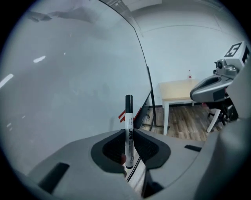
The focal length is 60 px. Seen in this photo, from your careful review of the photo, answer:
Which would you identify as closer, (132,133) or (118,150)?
(118,150)

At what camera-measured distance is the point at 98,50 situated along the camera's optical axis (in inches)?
6.29

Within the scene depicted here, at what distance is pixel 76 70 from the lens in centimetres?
11.5

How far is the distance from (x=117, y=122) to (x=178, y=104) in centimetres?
192.8

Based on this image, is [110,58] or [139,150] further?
[110,58]

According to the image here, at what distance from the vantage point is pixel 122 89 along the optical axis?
0.879 ft

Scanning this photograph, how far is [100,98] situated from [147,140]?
16.6 centimetres

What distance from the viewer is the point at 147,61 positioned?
134.0 cm

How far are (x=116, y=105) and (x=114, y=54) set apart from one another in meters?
0.222

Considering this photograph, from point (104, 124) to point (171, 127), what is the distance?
1.341 meters

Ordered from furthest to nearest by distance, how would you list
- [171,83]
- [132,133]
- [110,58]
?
[171,83] > [110,58] > [132,133]

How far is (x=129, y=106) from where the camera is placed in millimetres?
122

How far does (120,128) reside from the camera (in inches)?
9.58

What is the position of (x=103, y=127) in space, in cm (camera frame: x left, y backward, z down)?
(7.7, -17.9, 9.0)

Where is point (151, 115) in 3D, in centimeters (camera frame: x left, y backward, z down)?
(-64.9, -151.2, 40.5)

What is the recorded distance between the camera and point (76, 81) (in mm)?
116

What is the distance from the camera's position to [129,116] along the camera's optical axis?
0.383ft

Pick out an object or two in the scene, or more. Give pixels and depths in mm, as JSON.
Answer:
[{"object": "whiteboard marker", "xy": [129, 127], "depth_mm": 110}]
